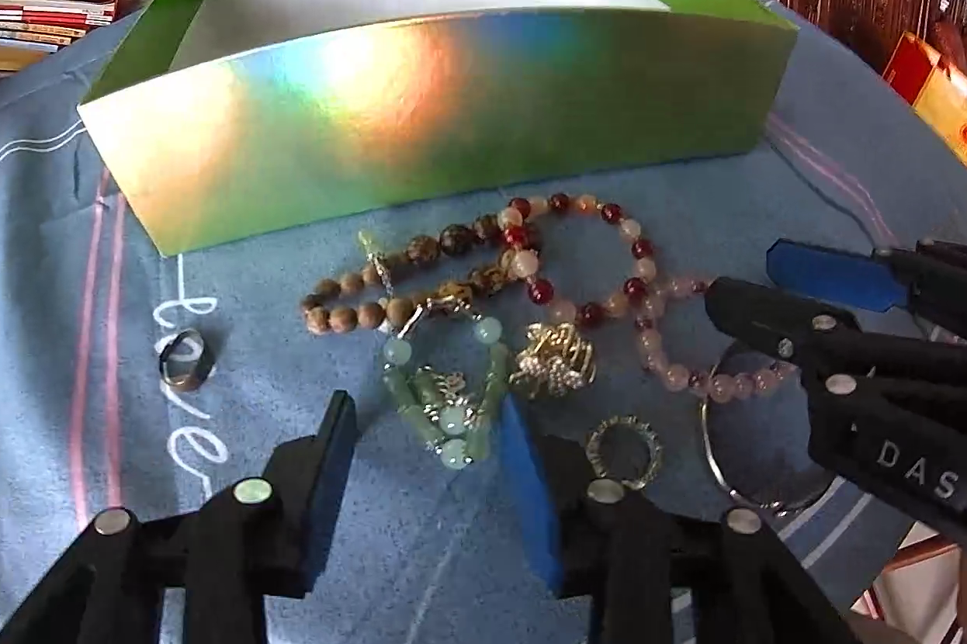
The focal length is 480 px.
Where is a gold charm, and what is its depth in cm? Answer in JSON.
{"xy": [559, 361], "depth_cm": 11.9}
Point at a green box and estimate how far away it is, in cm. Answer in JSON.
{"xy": [365, 91], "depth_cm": 13.3}
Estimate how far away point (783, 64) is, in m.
0.149
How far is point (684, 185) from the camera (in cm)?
18.1
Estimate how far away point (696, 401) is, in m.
0.125
